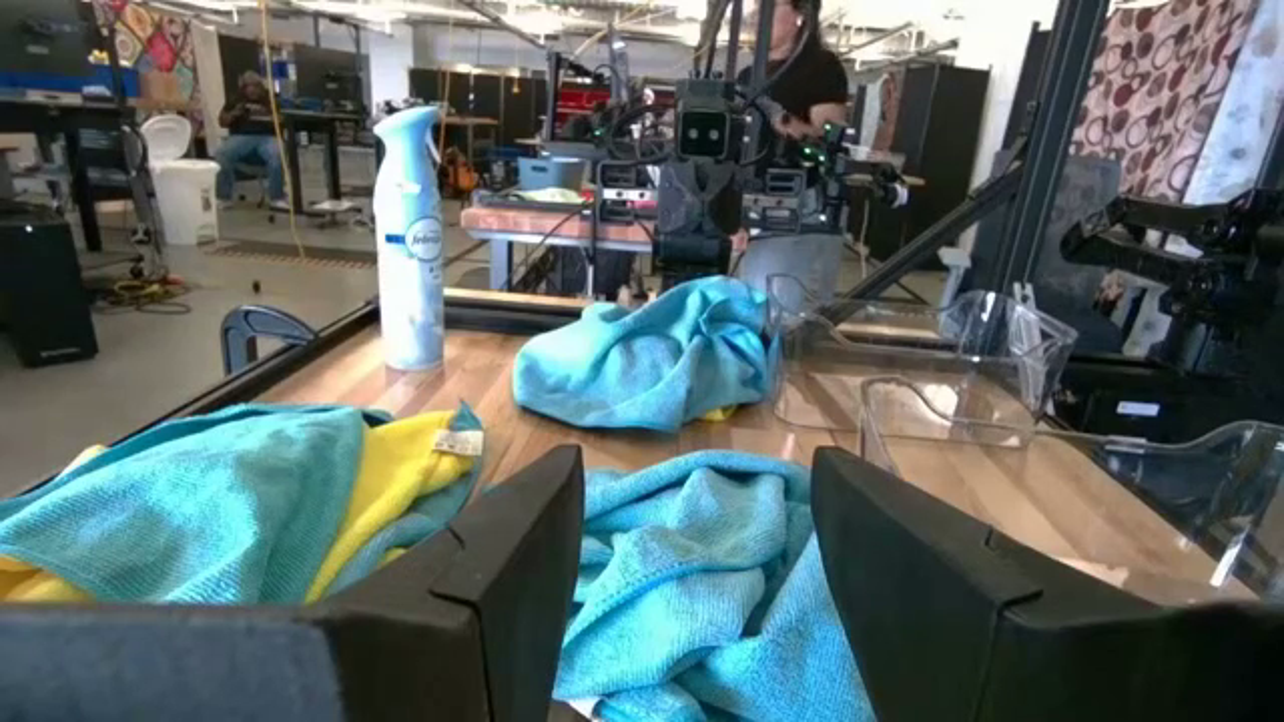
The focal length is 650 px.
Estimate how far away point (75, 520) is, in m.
0.27
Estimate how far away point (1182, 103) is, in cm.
228.9
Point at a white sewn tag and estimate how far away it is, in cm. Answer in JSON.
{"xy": [456, 442], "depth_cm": 43.2}
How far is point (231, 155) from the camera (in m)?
4.49
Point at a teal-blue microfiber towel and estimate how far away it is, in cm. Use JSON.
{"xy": [634, 370], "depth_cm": 59.4}
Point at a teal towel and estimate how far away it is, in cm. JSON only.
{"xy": [193, 518], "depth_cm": 27.7}
